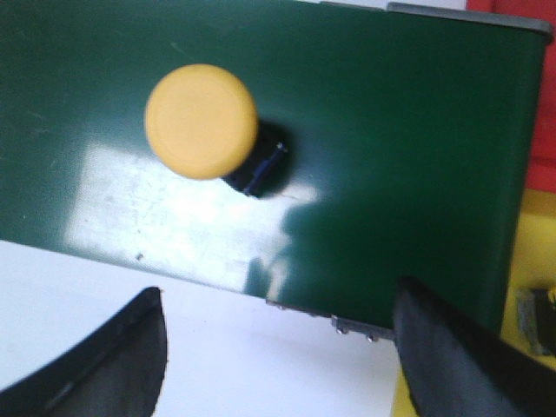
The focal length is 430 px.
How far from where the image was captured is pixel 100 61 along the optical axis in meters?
0.224

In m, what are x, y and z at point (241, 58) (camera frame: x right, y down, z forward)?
(-0.017, -0.070, 0.216)

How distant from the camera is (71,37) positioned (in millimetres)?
227

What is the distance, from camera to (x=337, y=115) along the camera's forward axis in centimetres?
21.0

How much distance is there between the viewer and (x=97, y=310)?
11.56 inches

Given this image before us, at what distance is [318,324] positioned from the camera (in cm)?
27.7

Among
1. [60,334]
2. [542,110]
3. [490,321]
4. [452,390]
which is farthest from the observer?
[60,334]

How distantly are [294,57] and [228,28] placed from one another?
37mm

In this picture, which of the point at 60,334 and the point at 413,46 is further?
the point at 60,334

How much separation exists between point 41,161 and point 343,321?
17.5cm

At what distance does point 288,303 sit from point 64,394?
14.9cm

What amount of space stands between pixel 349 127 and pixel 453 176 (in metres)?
0.054

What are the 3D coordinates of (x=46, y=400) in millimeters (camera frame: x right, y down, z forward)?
(-35, 31, 66)

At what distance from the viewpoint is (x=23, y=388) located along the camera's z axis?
7.0 centimetres

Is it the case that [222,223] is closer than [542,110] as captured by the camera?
Yes

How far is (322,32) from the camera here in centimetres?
21.2

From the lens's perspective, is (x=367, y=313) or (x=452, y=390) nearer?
(x=452, y=390)

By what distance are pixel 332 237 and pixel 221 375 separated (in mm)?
137

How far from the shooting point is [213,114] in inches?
5.64

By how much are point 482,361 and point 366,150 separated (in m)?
0.144

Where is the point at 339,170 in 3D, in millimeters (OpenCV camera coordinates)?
(31, -14, 209)

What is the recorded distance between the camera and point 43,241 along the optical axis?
224 mm

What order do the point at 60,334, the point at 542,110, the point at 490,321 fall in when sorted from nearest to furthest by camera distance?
the point at 490,321
the point at 542,110
the point at 60,334
